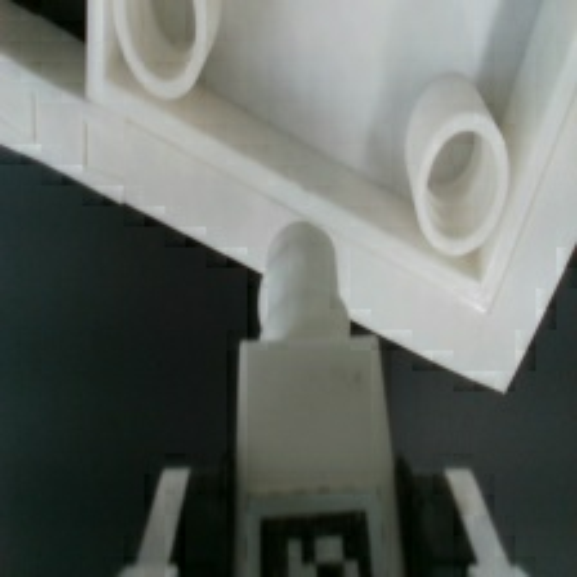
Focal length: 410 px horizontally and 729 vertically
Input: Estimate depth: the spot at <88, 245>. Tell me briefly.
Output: Its depth is about 20.9 cm.
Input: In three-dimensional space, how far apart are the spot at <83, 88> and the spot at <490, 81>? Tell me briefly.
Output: Somewhere around 16.4 cm.
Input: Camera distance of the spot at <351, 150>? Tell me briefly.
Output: The spot at <351, 150> sits about 18.1 cm away.
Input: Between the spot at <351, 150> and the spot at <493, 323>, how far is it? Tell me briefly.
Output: About 7.3 cm.
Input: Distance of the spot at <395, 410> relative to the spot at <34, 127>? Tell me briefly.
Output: 18.7 cm
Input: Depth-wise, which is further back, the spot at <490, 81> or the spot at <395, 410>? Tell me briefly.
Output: It would be the spot at <395, 410>.
